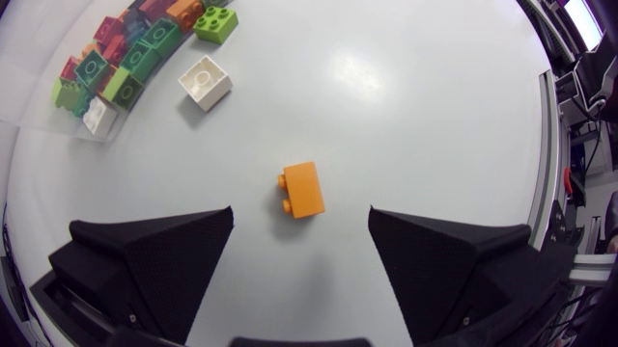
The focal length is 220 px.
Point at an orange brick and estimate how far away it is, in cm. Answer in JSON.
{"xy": [301, 189], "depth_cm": 12.9}
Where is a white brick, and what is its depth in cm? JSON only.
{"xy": [206, 79], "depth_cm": 15.2}
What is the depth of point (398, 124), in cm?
16.9
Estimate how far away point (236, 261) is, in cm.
14.8
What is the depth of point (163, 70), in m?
0.17
